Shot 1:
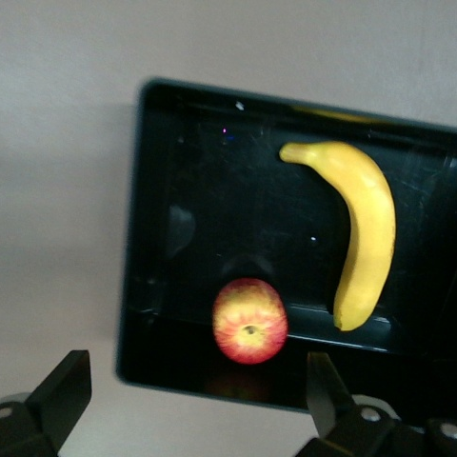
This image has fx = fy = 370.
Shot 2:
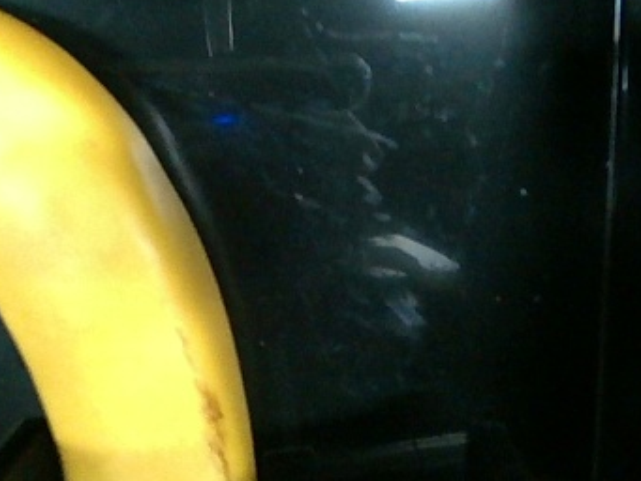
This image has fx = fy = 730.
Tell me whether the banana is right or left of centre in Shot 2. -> left
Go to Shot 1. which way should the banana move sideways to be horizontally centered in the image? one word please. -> left
